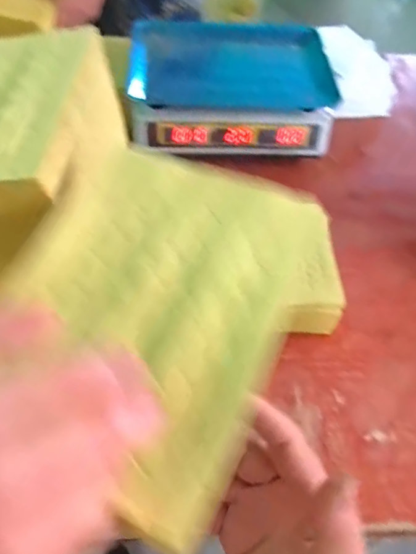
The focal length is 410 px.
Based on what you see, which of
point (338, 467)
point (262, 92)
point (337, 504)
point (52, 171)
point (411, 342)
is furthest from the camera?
point (262, 92)

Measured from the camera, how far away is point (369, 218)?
657 mm

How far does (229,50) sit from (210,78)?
0.246ft

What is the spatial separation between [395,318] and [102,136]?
17.52 inches

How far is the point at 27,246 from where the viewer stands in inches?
7.68

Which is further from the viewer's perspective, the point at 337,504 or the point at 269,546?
the point at 269,546

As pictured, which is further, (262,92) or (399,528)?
(262,92)

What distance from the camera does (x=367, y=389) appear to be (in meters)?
0.500

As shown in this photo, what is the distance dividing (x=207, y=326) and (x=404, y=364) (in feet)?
1.412

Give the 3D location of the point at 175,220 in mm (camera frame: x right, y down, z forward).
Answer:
(-16, -28, 208)

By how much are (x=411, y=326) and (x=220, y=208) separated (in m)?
0.441

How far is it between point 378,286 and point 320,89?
335 millimetres

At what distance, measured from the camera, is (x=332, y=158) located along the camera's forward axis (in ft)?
2.418

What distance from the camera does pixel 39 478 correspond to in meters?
0.114

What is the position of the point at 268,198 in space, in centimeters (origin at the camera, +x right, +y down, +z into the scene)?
(3.1, -4.0, 21.1)

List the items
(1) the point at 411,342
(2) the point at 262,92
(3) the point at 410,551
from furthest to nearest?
1. (3) the point at 410,551
2. (2) the point at 262,92
3. (1) the point at 411,342

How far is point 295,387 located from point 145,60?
556mm

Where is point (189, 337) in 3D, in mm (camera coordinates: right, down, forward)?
(-8, 25, 174)

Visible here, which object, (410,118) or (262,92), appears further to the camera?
(410,118)

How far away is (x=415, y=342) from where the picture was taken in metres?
0.536

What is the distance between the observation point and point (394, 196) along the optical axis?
69.2 centimetres

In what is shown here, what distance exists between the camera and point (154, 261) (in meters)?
0.197

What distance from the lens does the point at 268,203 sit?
21.0 cm
